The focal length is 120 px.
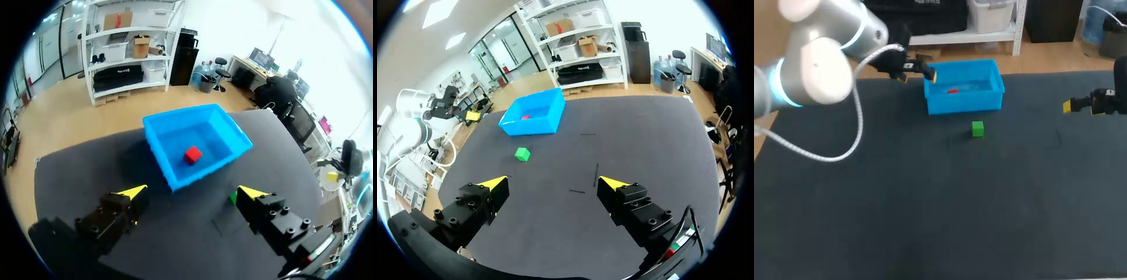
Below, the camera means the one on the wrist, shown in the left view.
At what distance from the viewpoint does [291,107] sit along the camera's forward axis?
1150 millimetres

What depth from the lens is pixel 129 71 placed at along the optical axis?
129.7 cm

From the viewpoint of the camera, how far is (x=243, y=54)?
1999 mm

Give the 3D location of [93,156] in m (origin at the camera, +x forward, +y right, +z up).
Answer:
(0.236, -0.249, -0.034)

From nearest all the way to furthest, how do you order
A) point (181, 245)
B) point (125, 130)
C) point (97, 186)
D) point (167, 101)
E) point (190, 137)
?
point (181, 245), point (97, 186), point (190, 137), point (125, 130), point (167, 101)

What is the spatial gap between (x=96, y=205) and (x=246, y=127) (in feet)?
1.778

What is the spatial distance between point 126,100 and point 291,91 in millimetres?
2317

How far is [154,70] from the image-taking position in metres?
1.371

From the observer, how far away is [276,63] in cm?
199.9

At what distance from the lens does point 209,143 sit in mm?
347

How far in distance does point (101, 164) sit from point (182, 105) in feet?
4.831

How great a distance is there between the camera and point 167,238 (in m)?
0.184

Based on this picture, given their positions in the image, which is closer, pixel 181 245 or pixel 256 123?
pixel 181 245

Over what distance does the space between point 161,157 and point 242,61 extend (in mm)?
2618

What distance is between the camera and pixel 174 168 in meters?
0.275

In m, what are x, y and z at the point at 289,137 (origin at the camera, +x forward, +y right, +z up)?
(0.538, 0.549, 0.031)

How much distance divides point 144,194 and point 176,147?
0.711ft

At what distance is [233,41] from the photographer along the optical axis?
1701 millimetres

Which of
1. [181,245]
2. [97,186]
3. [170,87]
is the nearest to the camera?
[181,245]

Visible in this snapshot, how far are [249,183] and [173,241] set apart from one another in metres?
0.243

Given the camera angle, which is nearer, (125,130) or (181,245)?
(181,245)

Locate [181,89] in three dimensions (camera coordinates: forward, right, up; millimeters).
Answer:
(1827, -166, 849)

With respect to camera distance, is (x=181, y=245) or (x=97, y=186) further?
(x=97, y=186)
